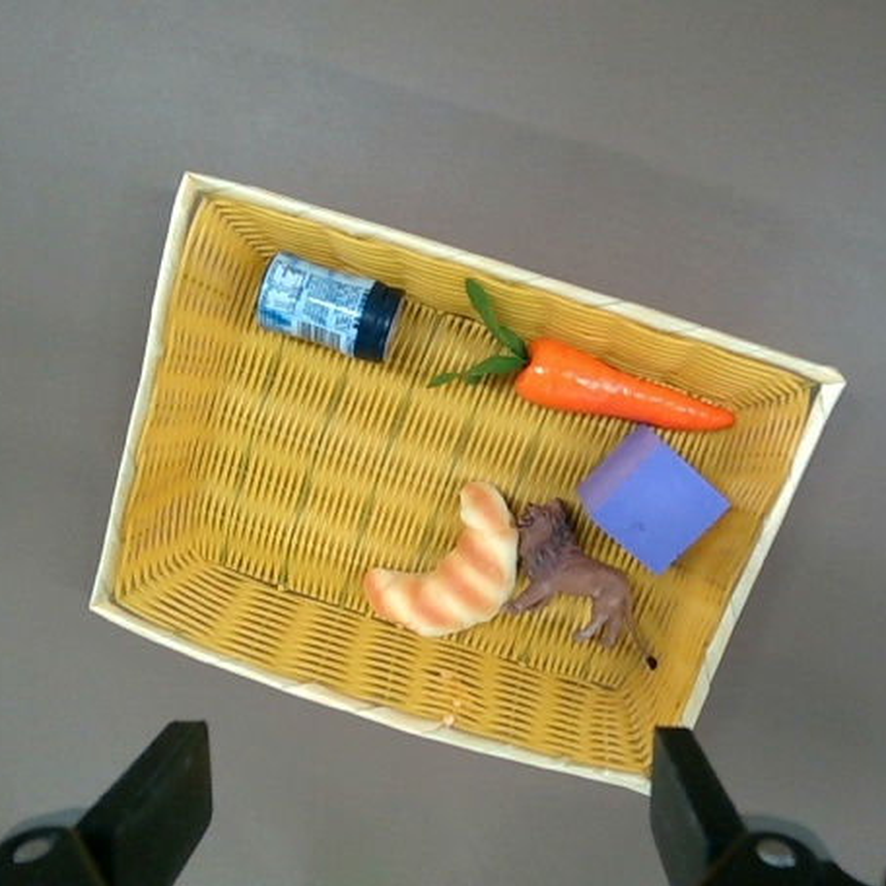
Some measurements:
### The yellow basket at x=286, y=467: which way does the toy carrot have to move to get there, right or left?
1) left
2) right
1

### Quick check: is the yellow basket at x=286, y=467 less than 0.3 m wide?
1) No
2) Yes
1

